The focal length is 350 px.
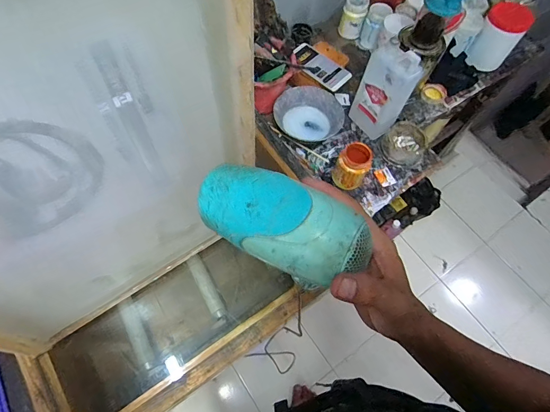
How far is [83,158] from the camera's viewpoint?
26.3 cm

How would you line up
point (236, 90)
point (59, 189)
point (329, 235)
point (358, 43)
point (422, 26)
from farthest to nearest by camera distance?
point (358, 43) → point (422, 26) → point (236, 90) → point (59, 189) → point (329, 235)

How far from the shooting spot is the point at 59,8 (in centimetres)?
17.9

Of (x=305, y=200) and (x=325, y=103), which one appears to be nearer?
(x=305, y=200)

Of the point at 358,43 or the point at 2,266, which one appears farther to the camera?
the point at 358,43

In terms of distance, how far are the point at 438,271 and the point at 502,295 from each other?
265 millimetres

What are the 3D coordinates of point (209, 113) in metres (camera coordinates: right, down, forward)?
(-0.060, -0.084, 0.313)

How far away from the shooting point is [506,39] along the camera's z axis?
2.965 ft

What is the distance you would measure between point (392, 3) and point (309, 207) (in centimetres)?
93.1

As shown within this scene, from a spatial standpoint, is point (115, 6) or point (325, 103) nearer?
point (115, 6)

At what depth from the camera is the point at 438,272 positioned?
153.7 centimetres

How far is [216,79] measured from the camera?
28.9cm

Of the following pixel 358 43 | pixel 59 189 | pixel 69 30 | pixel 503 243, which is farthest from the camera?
pixel 503 243

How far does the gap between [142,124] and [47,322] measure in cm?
30.1

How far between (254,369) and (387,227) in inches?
29.52

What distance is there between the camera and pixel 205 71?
0.274 metres

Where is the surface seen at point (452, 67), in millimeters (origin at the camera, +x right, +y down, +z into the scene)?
(461, -361, 912)

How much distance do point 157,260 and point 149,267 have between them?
16 millimetres

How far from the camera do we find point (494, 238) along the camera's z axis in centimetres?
158.9

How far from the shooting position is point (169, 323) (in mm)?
599

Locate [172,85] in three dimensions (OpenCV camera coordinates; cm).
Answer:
(-7.8, -9.2, 26.2)

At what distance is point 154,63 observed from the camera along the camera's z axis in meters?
0.239

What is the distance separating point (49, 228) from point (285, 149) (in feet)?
1.367
